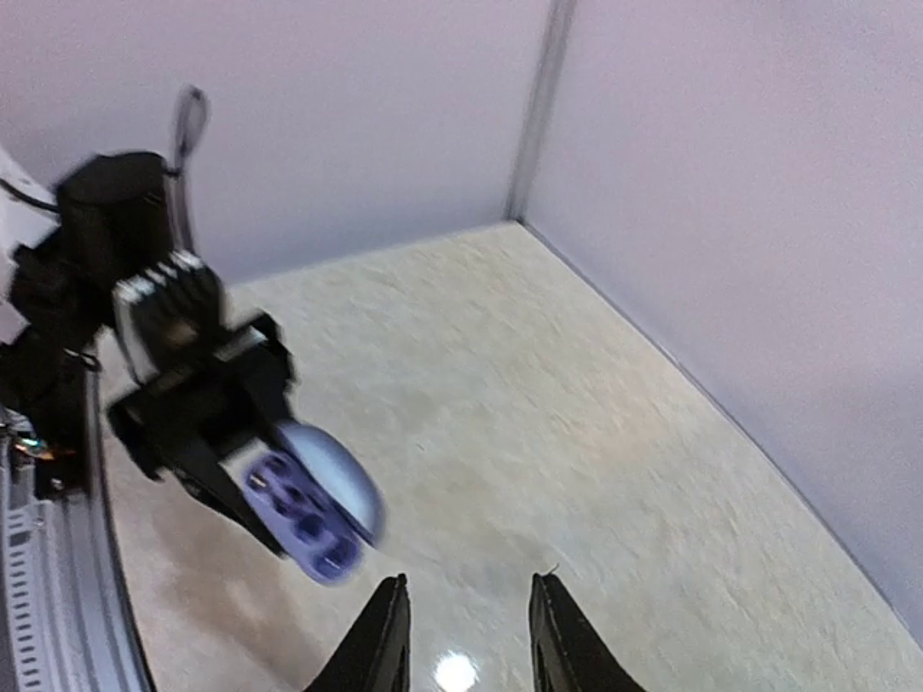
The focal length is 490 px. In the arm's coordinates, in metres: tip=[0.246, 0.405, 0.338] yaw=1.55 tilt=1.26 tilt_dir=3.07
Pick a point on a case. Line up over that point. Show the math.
Case: pixel (310, 511)
Spot straight below the gripper: below the image
Offset right in the image ≈ -0.051 m
Offset up in the image ≈ 0.057 m
Image right, in the arm's axes = (cos(yaw), sin(yaw)) = (cos(1.55), sin(1.55)) = (0.021, 1.000)
Image up, in the arm's axes = (-sin(yaw), cos(yaw)) = (-1.000, 0.021)
Move = offset right · image right + offset up · image up = -0.051 · (0.021, 1.000) + 0.057 · (-1.000, 0.021) = (-0.058, -0.050) m
Goal = tip + move = (0.246, 0.405) + (-0.058, -0.050) = (0.188, 0.355) m
Distance to move = √((-0.058)² + (-0.050)²) = 0.077 m
Lined up before the move (within 0.02 m)? 0.077 ≥ 0.02, so no
